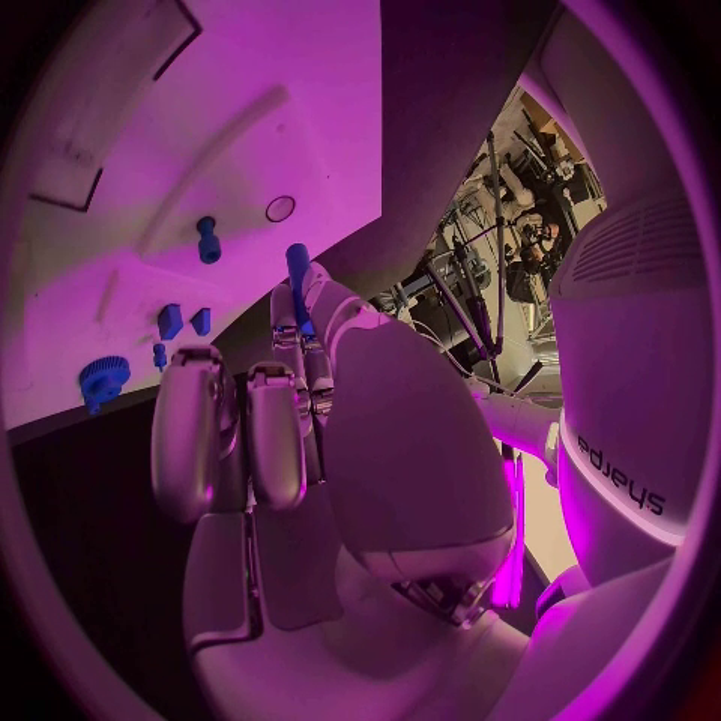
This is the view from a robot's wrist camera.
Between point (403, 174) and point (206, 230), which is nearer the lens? point (206, 230)
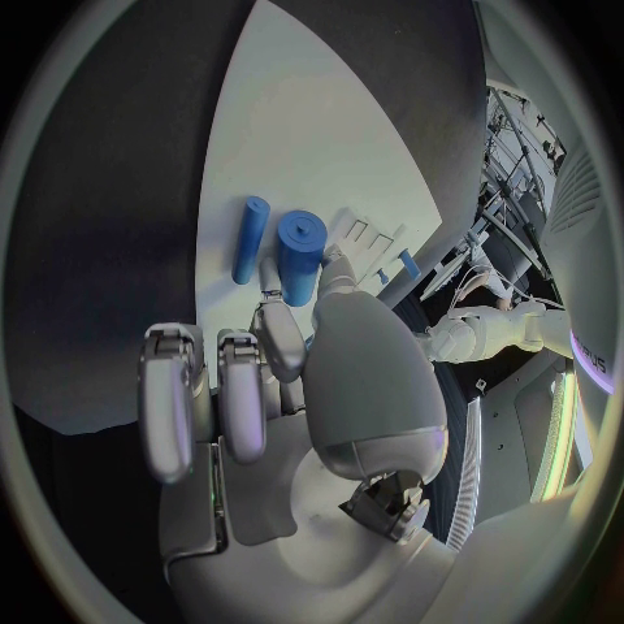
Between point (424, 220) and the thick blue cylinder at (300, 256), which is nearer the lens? thick blue cylinder at (300, 256)
